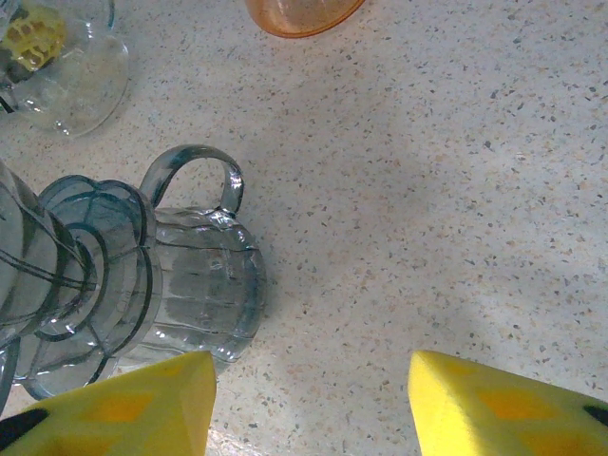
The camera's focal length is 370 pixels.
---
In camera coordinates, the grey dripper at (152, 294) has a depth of 14.3 centimetres.
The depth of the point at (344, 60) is 25.6 centimetres.
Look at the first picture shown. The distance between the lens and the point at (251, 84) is 27.9 centimetres.
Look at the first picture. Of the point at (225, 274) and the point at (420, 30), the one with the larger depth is the point at (420, 30).
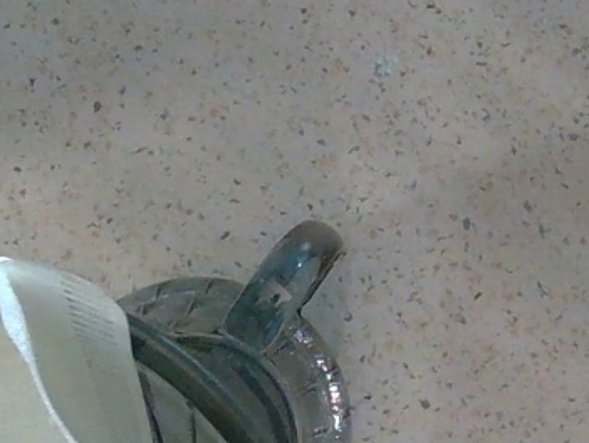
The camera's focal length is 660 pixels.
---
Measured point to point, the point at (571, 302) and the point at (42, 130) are 22.4 centimetres apart.
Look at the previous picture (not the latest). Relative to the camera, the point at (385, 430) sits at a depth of 19.1 centimetres.
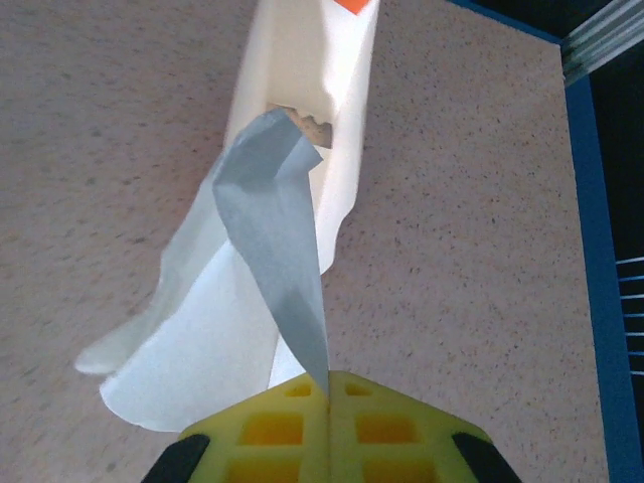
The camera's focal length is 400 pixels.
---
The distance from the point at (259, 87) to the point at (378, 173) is 11.3 centimetres.
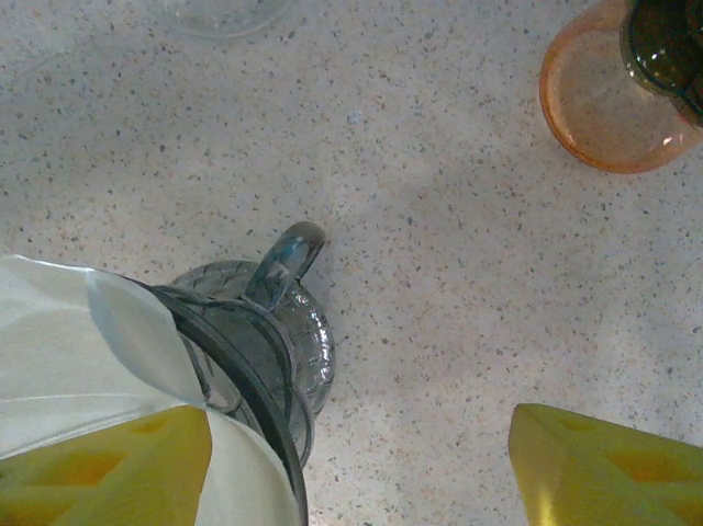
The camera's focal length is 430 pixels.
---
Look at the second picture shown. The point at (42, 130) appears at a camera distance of 27.7 centimetres.
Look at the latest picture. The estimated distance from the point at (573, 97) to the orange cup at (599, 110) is 1.8 centimetres.
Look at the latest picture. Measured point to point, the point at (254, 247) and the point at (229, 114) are 8.2 centimetres apart.
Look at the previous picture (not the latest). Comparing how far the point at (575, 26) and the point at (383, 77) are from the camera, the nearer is the point at (383, 77).
